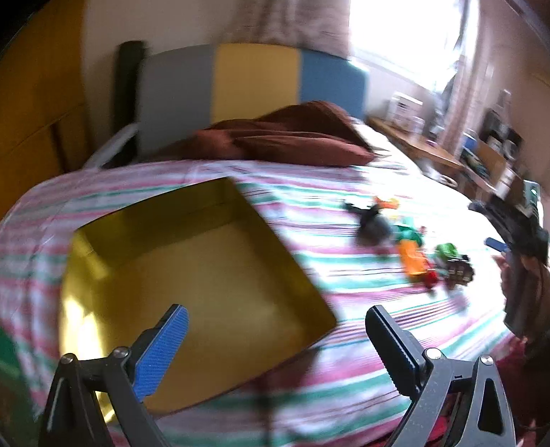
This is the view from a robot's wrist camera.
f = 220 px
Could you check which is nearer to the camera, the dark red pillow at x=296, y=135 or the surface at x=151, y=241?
the surface at x=151, y=241
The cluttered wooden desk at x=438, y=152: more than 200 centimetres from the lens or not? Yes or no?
no
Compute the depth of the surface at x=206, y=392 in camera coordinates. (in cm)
~16.0 centimetres
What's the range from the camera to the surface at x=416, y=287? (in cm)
~28.8 centimetres
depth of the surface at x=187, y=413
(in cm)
~13.8 centimetres
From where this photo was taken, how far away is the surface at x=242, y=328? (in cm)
~21.8 centimetres
